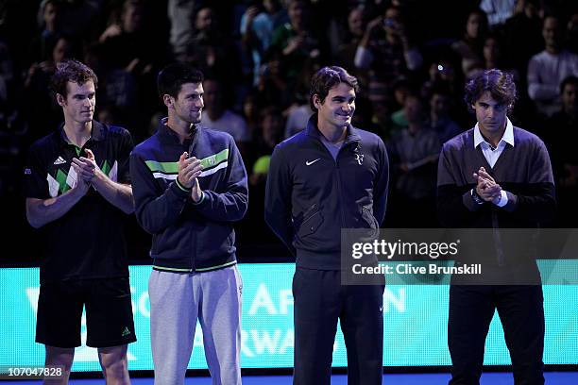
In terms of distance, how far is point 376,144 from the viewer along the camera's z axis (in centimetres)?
969

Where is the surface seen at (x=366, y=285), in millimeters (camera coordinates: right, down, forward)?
(399, 477, 9258)

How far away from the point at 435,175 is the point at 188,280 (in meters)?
7.08

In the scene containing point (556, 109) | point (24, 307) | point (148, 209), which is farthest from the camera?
point (556, 109)

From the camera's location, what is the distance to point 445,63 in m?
17.8

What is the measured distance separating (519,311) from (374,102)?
7941mm

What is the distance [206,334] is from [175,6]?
9.62 metres

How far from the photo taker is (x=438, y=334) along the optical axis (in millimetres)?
13031

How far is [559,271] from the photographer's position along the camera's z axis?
12.9 meters

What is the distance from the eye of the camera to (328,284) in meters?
9.26

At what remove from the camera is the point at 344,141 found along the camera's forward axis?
376 inches

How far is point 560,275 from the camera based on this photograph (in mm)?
12922

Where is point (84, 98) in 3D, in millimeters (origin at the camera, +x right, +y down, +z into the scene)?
(-1107, -509, 9781)

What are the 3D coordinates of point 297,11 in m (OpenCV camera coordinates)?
(0.09, -1.78, 17.75)

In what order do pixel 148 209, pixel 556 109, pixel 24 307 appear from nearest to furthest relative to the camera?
pixel 148 209 < pixel 24 307 < pixel 556 109

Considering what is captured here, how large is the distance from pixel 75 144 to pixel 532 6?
9518 millimetres

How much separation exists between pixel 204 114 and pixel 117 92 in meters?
0.88

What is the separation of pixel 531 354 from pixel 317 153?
1546 millimetres

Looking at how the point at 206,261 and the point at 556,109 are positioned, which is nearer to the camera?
the point at 206,261

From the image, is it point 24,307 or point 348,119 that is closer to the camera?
point 348,119

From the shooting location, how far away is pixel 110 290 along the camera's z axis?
9687 mm

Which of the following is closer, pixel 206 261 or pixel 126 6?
pixel 206 261

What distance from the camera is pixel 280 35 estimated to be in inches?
717
